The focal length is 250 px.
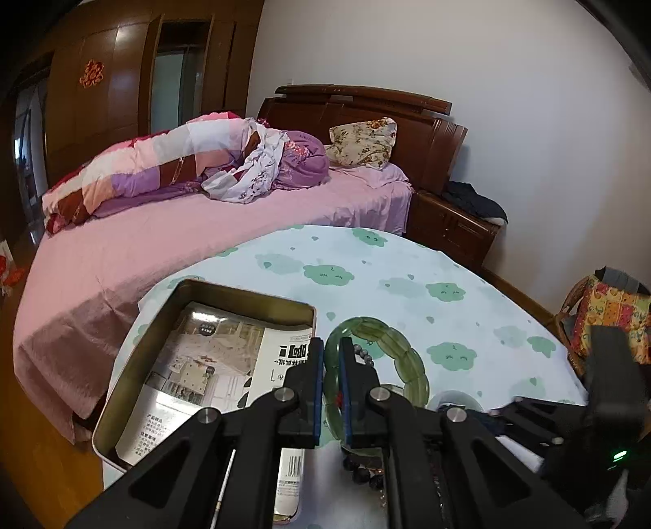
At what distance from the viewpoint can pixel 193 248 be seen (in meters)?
0.603

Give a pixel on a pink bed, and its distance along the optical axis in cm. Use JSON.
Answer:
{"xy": [163, 244], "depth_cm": 59.1}

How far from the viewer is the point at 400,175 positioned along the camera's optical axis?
136.7 centimetres

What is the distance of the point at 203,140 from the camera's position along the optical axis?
769 mm

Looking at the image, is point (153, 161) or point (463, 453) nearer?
point (463, 453)

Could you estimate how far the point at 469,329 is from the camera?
295 mm

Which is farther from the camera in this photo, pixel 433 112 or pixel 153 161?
pixel 433 112

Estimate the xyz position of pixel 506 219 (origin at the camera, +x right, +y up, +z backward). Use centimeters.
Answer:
(104.4, 35.5, -116.1)

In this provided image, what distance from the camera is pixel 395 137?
4.386 ft

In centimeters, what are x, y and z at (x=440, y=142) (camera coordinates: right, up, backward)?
(65.9, 80.5, -119.1)

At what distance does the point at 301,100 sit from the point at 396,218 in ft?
4.994

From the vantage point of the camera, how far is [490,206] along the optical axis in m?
1.178

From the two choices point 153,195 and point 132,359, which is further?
point 153,195

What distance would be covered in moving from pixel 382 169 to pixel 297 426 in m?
1.455

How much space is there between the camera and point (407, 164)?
135.3 cm

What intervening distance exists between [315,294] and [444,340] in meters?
0.173

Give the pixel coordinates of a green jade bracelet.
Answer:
(401, 346)

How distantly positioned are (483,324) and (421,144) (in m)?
1.342

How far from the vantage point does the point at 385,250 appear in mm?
411

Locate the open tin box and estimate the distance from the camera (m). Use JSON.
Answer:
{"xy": [243, 295], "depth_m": 0.243}
